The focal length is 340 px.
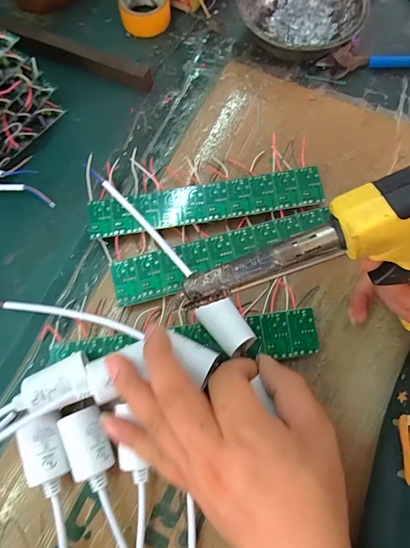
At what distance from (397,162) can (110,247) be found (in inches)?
11.08

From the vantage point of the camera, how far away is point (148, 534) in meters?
0.241

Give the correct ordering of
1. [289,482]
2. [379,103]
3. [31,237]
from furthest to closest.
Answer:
[379,103]
[31,237]
[289,482]

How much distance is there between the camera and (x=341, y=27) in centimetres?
35.9

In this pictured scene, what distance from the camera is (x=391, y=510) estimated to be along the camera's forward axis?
226mm

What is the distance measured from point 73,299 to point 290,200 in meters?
0.205

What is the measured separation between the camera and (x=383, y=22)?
37.8 centimetres

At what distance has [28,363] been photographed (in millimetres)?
278

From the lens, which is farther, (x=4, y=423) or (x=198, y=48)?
(x=198, y=48)

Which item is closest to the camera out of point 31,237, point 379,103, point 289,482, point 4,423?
point 289,482

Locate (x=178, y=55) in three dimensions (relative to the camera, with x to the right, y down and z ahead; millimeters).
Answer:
(-29, -236, 369)

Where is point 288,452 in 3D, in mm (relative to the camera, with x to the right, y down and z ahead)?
(43, 91, 174)

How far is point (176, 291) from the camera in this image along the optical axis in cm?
27.7

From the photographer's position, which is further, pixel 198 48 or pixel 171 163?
pixel 198 48

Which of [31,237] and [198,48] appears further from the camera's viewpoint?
[198,48]

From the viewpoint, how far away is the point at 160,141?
1.103 ft

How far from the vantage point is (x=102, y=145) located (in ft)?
1.107

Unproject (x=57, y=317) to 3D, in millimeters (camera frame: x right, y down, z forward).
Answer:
(-120, 35, 276)

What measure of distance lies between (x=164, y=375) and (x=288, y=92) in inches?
12.16

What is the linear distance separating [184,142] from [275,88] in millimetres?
115

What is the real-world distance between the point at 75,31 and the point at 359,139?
33.2 centimetres

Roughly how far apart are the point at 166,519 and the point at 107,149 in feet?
1.048

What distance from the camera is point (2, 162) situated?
0.332m
